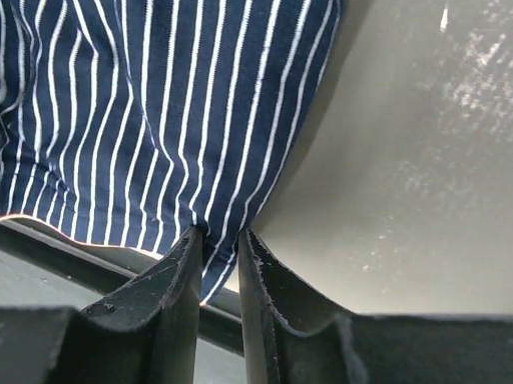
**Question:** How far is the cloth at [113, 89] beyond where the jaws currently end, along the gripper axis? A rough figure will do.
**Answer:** 0.03 meters.

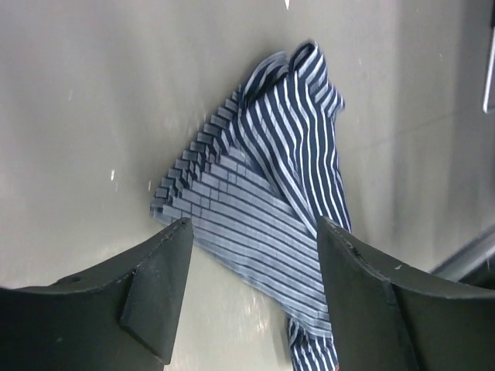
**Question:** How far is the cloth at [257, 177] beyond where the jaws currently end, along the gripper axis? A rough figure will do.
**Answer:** 0.04 meters.

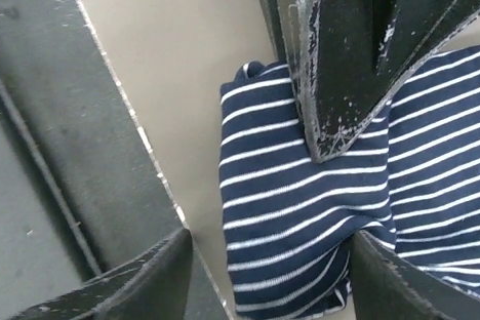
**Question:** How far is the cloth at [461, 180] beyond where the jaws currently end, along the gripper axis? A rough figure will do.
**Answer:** 0.02 meters.

